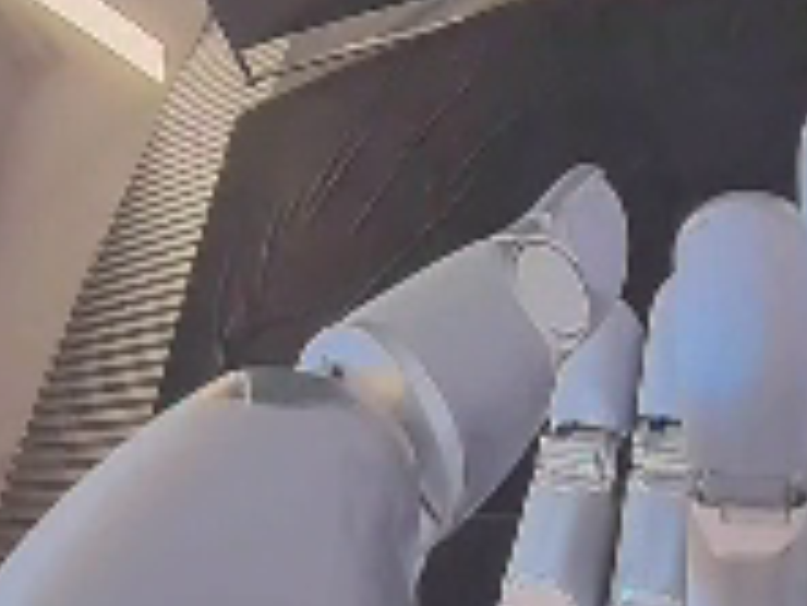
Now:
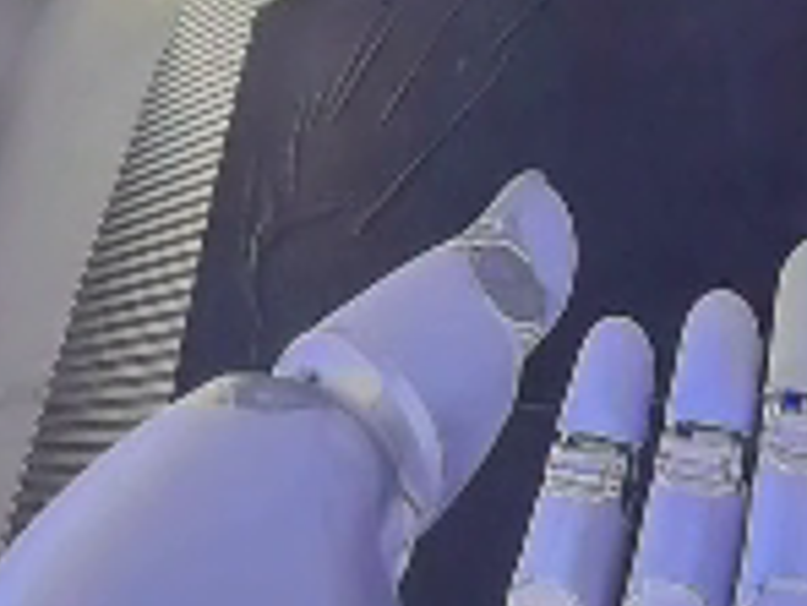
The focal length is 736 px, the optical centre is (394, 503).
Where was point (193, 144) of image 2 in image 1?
[169, 237]
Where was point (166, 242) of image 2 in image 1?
[137, 331]
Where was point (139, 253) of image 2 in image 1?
[110, 340]
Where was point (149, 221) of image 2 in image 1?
[122, 309]
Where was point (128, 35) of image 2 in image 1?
[112, 125]
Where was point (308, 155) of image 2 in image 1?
[278, 260]
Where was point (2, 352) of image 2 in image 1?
out of view
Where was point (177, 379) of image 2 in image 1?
hidden
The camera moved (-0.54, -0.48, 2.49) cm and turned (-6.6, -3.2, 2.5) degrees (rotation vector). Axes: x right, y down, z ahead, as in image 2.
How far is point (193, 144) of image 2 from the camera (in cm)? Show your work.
In image 1: (169, 237)
Lens distortion: too large to triangulate
Estimated depth ≈ 124.4 cm
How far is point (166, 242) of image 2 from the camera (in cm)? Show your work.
In image 1: (137, 331)
Lens distortion: too large to triangulate
Estimated depth ≈ 118.5 cm
